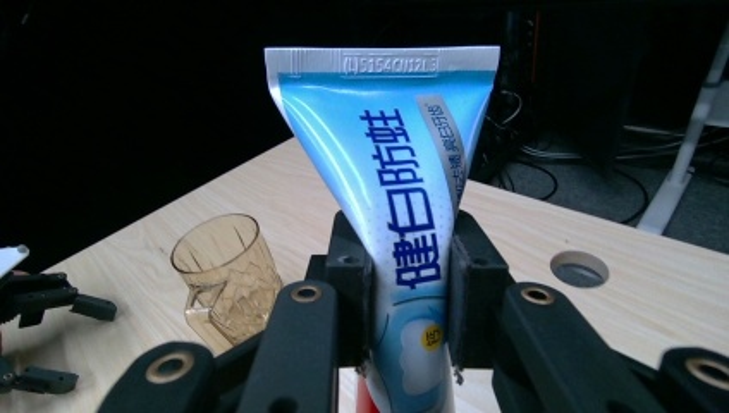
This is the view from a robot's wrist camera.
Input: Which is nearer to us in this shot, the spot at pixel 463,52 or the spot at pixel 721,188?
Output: The spot at pixel 463,52 is in front.
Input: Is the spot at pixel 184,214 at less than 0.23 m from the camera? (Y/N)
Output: N.
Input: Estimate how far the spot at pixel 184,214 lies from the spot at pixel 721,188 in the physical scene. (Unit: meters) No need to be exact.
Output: Somewhere around 1.76 m.
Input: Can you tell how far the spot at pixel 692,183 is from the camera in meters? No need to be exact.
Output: 1.40 m.
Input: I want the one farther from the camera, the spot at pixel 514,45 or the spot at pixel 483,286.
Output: The spot at pixel 514,45 is further away.
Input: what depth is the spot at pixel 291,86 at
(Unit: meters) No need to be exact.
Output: That's 0.09 m.
